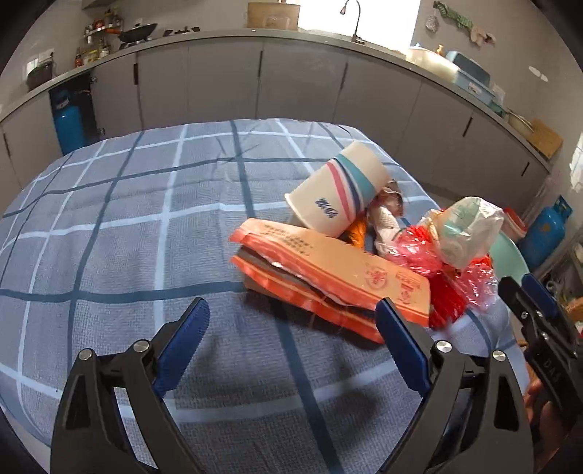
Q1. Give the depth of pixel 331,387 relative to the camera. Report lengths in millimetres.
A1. 141 millimetres from the camera.

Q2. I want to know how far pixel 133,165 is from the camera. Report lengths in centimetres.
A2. Its depth is about 29 centimetres.

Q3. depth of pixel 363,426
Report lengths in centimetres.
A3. Around 12 centimetres.

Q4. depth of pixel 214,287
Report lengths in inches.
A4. Approximately 7 inches.

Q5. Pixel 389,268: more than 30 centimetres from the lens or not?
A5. no

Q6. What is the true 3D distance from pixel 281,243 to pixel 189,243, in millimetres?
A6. ~110 millimetres

